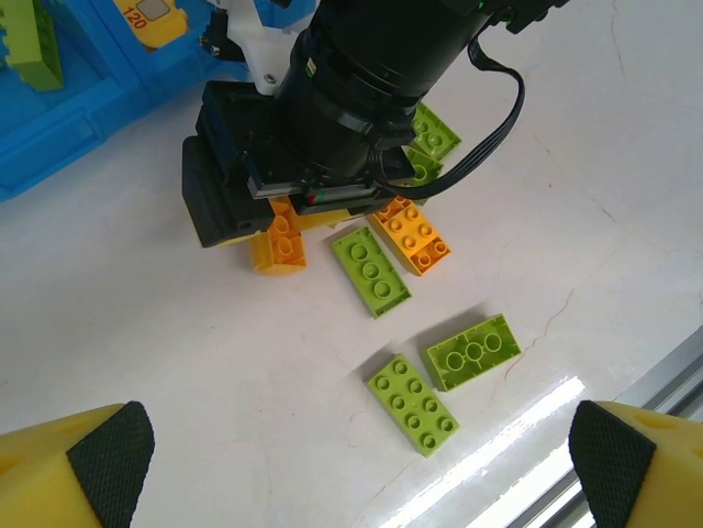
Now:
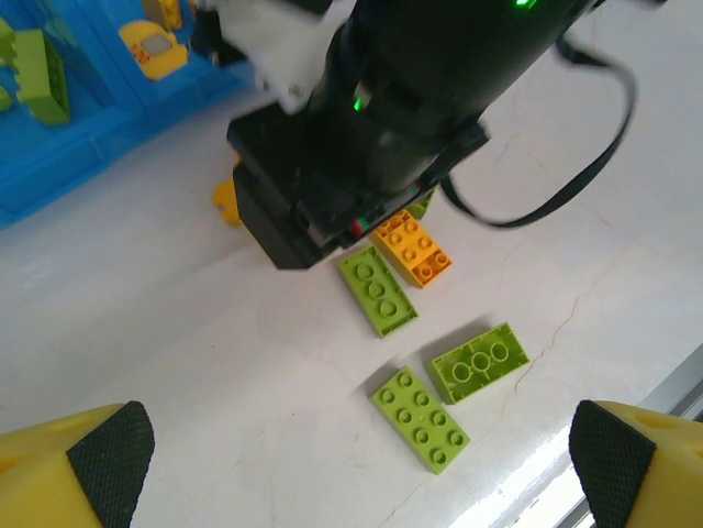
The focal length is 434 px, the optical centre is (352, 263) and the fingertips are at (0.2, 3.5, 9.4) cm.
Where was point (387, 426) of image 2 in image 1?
[380, 409]
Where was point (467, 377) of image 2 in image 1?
[460, 366]
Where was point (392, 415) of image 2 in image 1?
[386, 400]
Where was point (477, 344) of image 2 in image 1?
[471, 335]
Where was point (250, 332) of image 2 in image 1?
[248, 311]
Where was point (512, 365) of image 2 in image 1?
[504, 356]
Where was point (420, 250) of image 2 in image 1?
[419, 237]
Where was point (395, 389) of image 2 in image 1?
[390, 377]
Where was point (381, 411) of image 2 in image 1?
[376, 396]
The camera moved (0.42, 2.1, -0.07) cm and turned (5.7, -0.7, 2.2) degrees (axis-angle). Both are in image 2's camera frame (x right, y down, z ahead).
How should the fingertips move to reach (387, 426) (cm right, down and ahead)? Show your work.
Same point in image 1: (380, 409)
Lens distortion: small
Corrected for the turn = (380, 409) rotated by (-5.7, 0.7, -2.2) degrees = (393, 458)
Shift in y = 458 - 426 = 32 px
Pixels from centre = 458 - 263 = 195 px
Depth = (focal length * move down - pixels from centre * move ahead) / shift = (434 * 2.1 - 195 * (-0.07)) / 32 = (911.4 - (-13.65)) / 32 = 925.05 / 32 = 28.9 cm
Right of the camera = (x - centre x) * depth / focal length = (387 - 352) * 28.9 / 434 = 2.3 cm
Down from the camera = (y - centre y) * depth / focal length = (426 - 263) * 28.9 / 434 = 10.9 cm
Offset = (right, down, depth) - fingertips = (2.3, 10.9, 28.9) - (0.2, 3.5, 9.4) = (2.1, 7.4, 19.5) cm
Is that point where the fingertips would close? no
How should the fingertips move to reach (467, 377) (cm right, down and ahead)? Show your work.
Same point in image 1: (460, 366)
Lens distortion: small
Corrected for the turn = (460, 366) rotated by (-5.7, 0.7, -2.2) degrees = (474, 409)
Shift in y = 409 - 377 = 32 px
Pixels from centre = 409 - 263 = 146 px
Depth = (focal length * move down - pixels from centre * move ahead) / shift = (434 * 2.1 - 146 * (-0.07)) / 32 = (911.4 - (-10.22)) / 32 = 921.62 / 32 = 28.8 cm
Right of the camera = (x - centre x) * depth / focal length = (467 - 352) * 28.8 / 434 = 7.6 cm
Down from the camera = (y - centre y) * depth / focal length = (377 - 263) * 28.8 / 434 = 7.6 cm
Offset = (right, down, depth) - fingertips = (7.6, 7.6, 28.8) - (0.2, 3.5, 9.4) = (7.4, 4.1, 19.4) cm
Is that point where the fingertips would close? no
